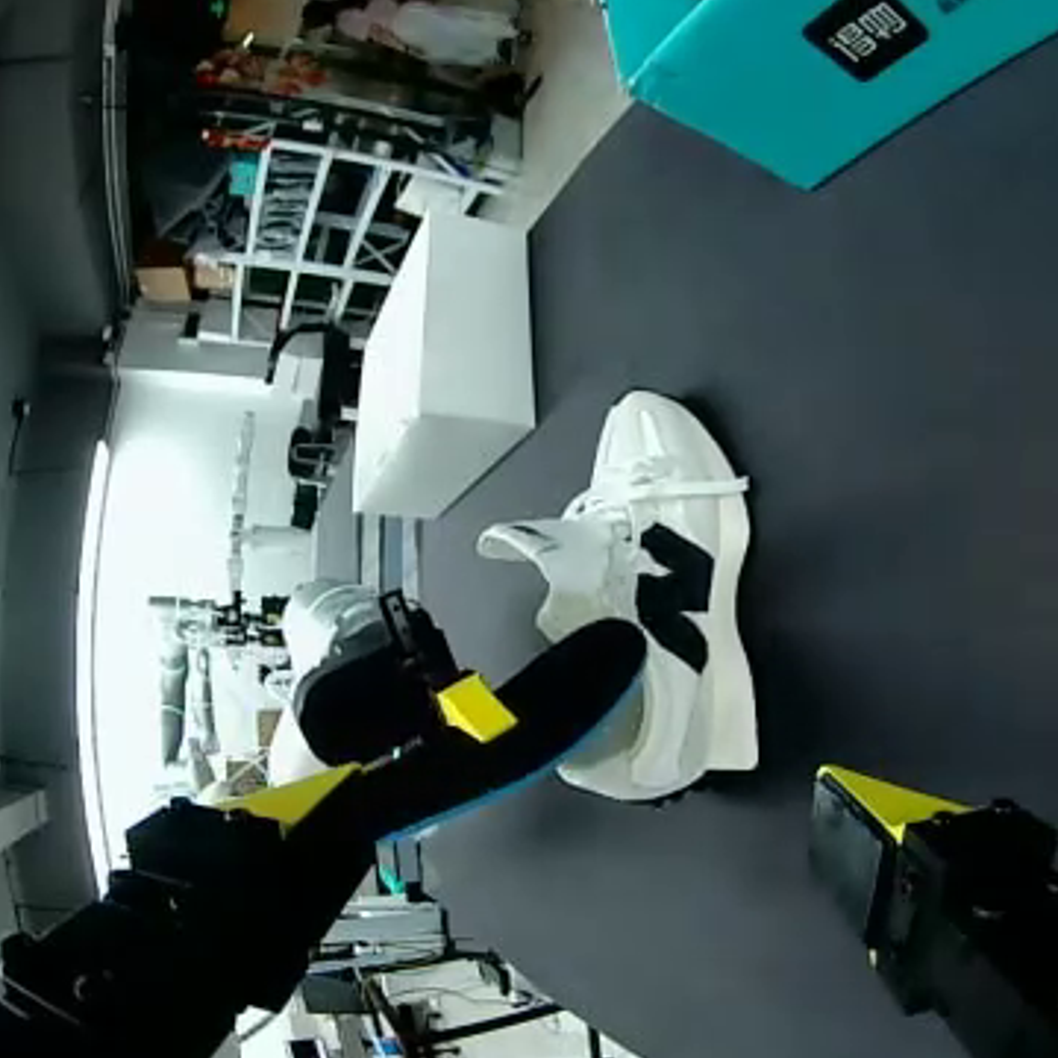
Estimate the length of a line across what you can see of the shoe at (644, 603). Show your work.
True size ≈ 21.9 cm
Edges: (594, 467), (706, 770)
Apparent size = √((706 - 594)² + (770 - 467)²) = 323 px
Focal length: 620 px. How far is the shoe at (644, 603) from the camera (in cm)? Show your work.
Depth = focal length × true size / apparent size = 620 × 21.9 / 323 = 42.0 cm
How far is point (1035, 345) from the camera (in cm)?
23.4
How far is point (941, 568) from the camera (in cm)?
28.4
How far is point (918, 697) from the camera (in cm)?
29.0
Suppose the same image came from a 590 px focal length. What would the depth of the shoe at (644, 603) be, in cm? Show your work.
Depth = focal length × true size / apparent size = 590 × 21.9 / 323 = 40.0 cm
